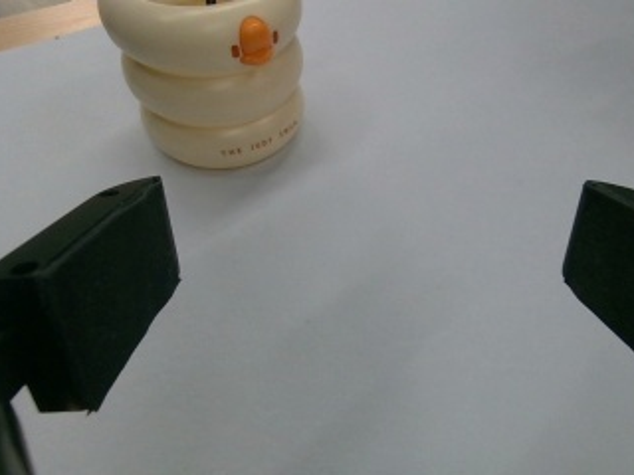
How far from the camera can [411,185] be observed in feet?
0.877

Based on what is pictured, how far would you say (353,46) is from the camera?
0.363 metres

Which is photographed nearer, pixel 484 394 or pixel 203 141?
pixel 484 394

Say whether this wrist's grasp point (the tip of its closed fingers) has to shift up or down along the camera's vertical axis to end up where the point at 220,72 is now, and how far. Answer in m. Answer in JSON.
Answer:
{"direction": "up", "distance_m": 0.076}

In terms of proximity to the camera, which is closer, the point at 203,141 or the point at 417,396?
the point at 417,396

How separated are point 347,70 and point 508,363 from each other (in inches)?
9.80

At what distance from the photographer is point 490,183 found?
27.0 centimetres

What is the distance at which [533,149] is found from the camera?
289 mm

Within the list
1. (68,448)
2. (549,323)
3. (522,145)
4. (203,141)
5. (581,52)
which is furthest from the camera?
(581,52)

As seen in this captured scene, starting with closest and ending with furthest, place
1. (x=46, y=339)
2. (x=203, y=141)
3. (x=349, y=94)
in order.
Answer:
(x=46, y=339) → (x=203, y=141) → (x=349, y=94)

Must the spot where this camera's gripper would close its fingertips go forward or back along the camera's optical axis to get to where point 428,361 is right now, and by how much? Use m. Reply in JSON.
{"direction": "forward", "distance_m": 0.092}

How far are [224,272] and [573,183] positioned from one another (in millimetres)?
227

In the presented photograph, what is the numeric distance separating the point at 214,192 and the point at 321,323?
4.18 inches

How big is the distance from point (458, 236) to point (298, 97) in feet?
0.432

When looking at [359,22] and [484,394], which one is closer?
[484,394]

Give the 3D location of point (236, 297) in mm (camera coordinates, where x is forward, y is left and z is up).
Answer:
(219, 40, -30)

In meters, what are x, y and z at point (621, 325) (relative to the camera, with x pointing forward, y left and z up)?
(0.076, -0.057, -0.016)

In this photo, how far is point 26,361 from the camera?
6.6cm

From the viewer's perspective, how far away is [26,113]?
30.3cm

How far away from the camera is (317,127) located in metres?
0.299

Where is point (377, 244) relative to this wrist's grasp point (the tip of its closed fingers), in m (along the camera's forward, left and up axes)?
(0.133, -0.022, -0.008)

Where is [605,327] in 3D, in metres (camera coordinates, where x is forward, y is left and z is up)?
(0.210, -0.148, -0.046)

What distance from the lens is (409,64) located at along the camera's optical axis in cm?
34.8

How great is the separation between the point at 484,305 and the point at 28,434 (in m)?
0.210

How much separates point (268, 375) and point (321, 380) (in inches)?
0.95

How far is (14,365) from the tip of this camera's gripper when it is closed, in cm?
7.4

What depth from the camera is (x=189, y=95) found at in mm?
227
